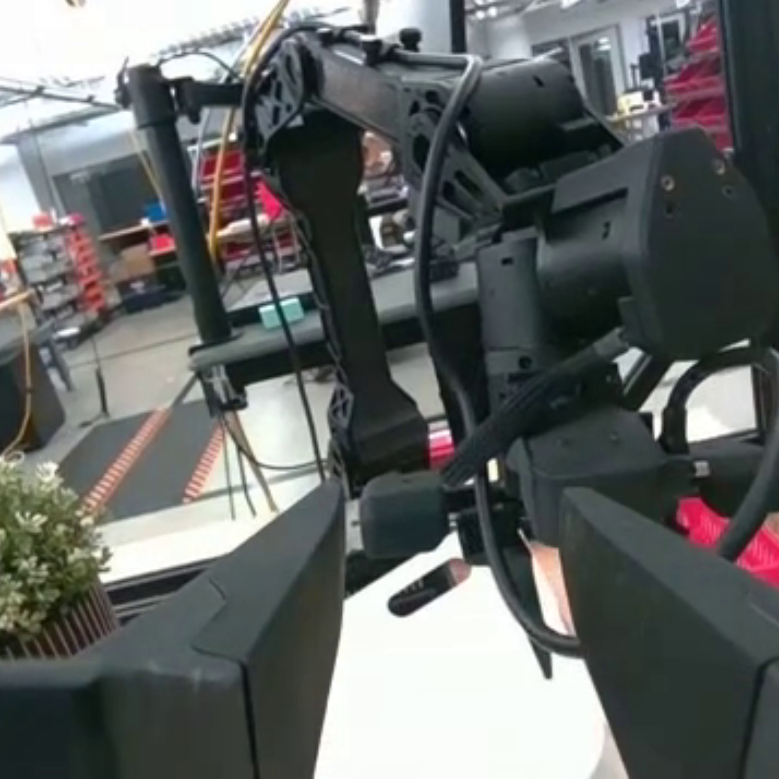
- side offset from the gripper to the red basket at (773, 559): 24.6 cm right
- jaw tips to the red basket at (773, 559) forward along the approach axis: 30.9 cm
- in-hand camera vertical offset from the tool axis to the red basket at (773, 559): 21.0 cm down
